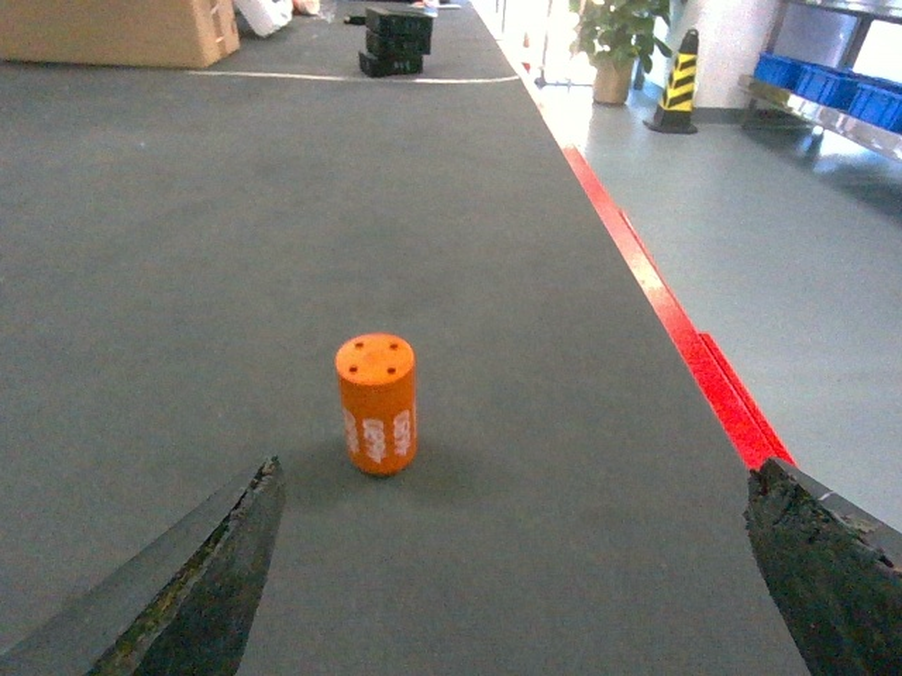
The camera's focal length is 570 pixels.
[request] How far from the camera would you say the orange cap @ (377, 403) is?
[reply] Approximately 309 millimetres.
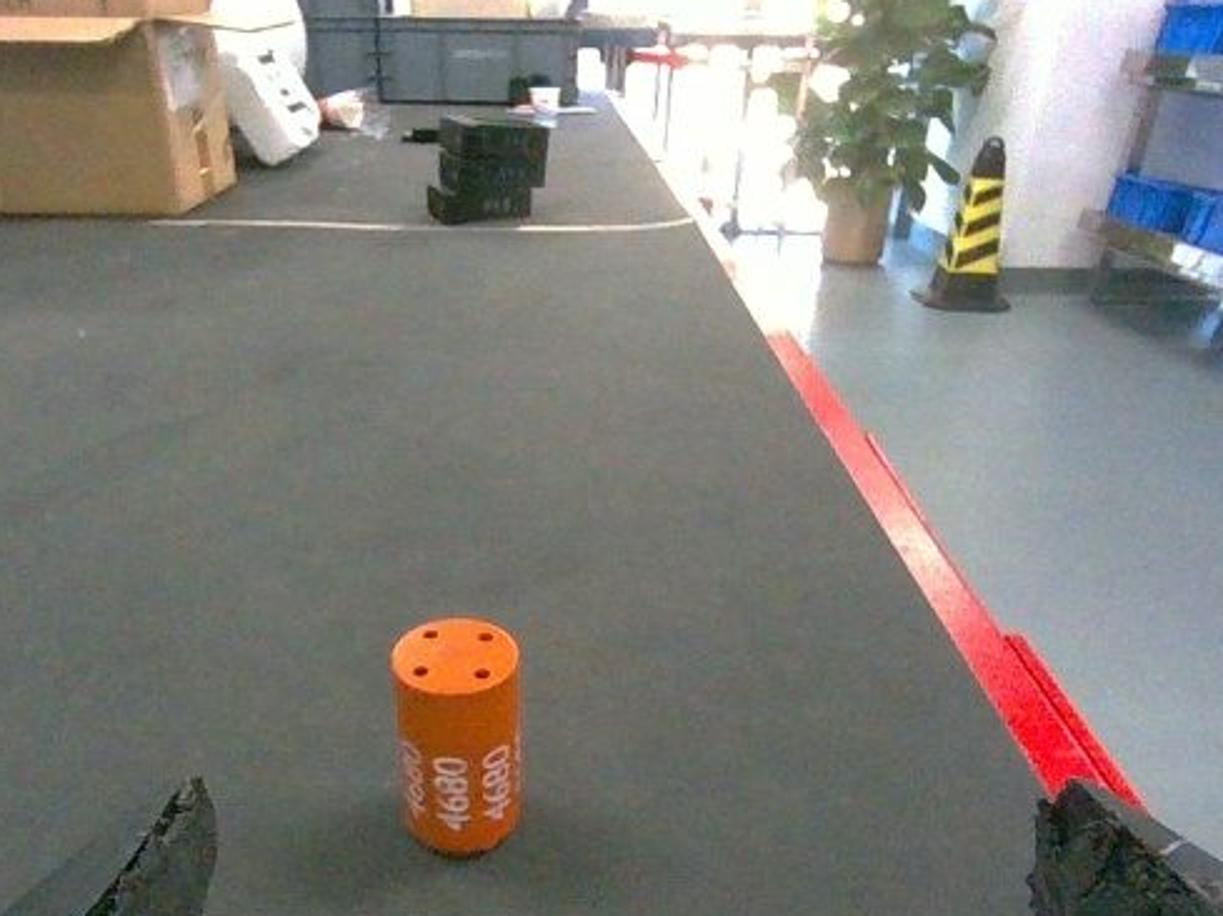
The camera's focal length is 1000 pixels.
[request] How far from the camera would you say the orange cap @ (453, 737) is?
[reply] Approximately 340 millimetres.
